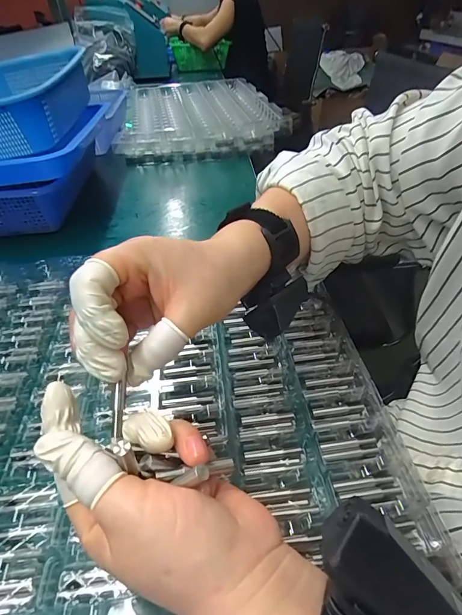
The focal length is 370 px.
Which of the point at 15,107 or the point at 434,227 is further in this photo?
the point at 15,107

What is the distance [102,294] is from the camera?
0.19 meters

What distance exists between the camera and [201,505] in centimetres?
16.2

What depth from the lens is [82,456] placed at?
0.17m

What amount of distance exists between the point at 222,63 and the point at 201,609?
2153 mm

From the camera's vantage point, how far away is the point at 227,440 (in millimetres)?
286

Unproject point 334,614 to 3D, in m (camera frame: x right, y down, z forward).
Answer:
(0.043, 0.128, 0.154)

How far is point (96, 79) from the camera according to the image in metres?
1.39

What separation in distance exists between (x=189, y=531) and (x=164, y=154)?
79.8 cm

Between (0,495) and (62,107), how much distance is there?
62.9cm

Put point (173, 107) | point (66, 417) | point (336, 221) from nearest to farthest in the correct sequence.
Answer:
1. point (66, 417)
2. point (336, 221)
3. point (173, 107)

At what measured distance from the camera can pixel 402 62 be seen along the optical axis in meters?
0.88

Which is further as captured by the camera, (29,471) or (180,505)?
(29,471)

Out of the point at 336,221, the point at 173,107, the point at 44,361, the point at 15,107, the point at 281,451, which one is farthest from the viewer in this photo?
the point at 173,107

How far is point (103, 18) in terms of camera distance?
4.716 ft

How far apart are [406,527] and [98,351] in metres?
0.22

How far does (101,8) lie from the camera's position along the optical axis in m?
1.42

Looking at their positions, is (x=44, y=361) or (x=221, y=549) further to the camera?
(x=44, y=361)

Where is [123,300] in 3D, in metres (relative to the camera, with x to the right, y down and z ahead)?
(-0.063, -0.004, 0.218)

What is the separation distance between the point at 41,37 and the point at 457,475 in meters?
1.49

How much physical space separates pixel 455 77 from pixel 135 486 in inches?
14.06

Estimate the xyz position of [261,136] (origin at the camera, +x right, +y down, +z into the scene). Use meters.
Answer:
(0.066, -0.371, 0.801)

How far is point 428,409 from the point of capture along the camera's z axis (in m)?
0.39
